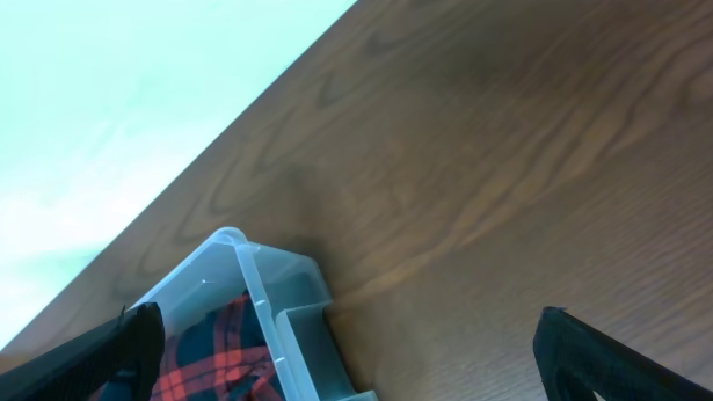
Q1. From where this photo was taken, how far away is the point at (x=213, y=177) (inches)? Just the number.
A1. 23.3

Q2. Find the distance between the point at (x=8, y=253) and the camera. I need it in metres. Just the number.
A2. 0.628

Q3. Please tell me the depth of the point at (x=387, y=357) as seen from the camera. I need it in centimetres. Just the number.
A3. 39.7

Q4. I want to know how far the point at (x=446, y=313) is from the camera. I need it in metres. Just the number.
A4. 0.374

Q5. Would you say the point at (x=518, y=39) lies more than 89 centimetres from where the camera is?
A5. no

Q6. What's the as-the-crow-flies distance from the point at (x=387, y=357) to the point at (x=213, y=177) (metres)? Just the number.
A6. 0.383

